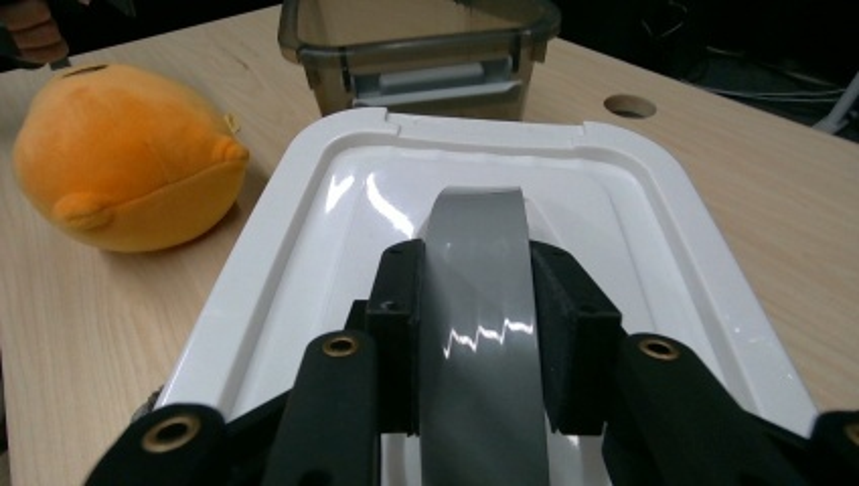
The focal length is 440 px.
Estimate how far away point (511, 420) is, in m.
0.08
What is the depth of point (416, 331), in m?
0.07
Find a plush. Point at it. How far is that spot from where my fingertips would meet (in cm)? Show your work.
Where the fingertips would meet: pixel (464, 268), depth: about 11.2 cm
Plush: pixel (132, 156), depth: about 25.3 cm
Forward = object depth - fingertip depth = 25.3 - 11.2 = 14.1 cm
Right of the fingertips: about -18.1 cm
Down from the fingertips: about -5.6 cm
Total distance = sqrt(forward^2 + right^2 + down^2) = sqrt(14.1^2 + (-18.1)^2 + (-5.6)^2) = 23.6 cm
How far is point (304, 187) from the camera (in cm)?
16.5
